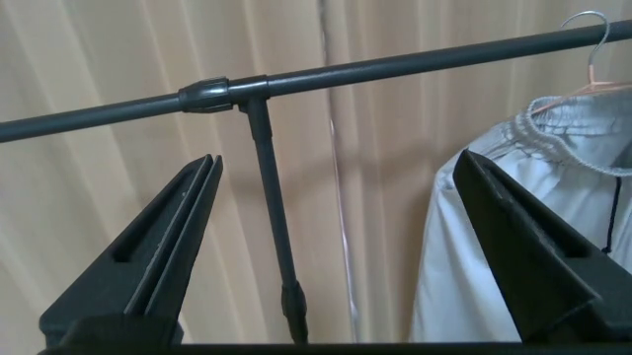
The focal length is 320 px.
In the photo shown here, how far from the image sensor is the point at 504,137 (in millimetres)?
367

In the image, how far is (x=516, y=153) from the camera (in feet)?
1.192
